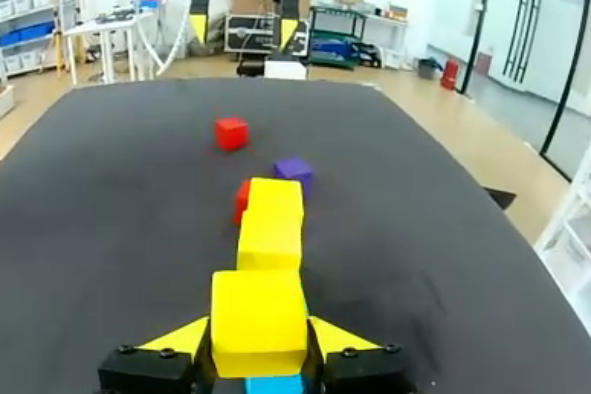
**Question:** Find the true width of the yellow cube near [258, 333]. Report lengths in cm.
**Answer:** 3.0

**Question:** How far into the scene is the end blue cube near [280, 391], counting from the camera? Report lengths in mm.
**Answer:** 157

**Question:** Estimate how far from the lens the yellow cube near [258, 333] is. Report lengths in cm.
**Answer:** 9.3

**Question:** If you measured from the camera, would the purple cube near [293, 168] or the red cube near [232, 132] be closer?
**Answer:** purple cube

